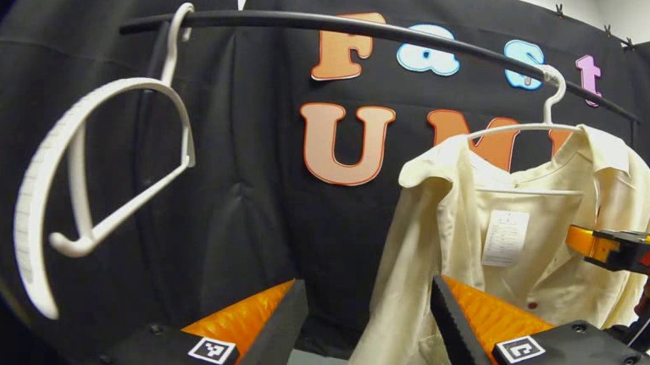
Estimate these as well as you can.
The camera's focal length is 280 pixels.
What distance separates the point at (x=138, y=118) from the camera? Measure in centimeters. about 19.2 cm
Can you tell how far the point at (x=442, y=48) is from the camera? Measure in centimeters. about 24.0 cm
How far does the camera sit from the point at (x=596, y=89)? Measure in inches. about 27.9 in
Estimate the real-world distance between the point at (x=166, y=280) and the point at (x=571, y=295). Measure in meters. about 0.987 m
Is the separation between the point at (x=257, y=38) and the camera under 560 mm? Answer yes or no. no
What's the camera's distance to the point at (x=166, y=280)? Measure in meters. about 0.694 m
